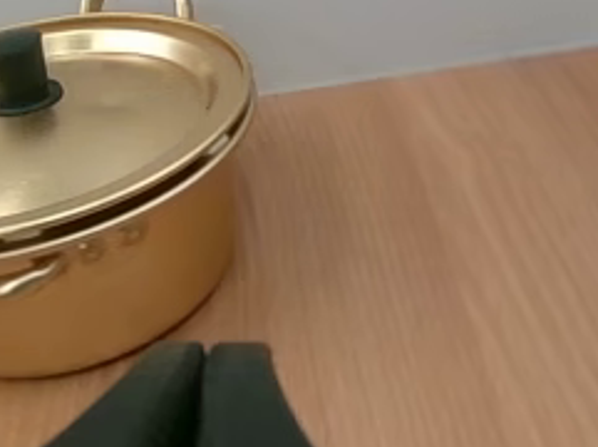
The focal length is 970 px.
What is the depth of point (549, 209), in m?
0.38
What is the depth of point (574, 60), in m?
0.49
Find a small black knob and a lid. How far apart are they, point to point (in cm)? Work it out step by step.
Small black knob: pixel (13, 55), depth ≈ 33.8 cm
Lid: pixel (8, 135), depth ≈ 33.0 cm
Offset across the image ≈ 2.8 cm
Depth offset = 33.8 - 33.0 = 0.8 cm
Total distance = √(offset across the image² + depth offset²) = √(2.8² + 0.8²) = 2.9 cm
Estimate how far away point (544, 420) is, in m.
0.29
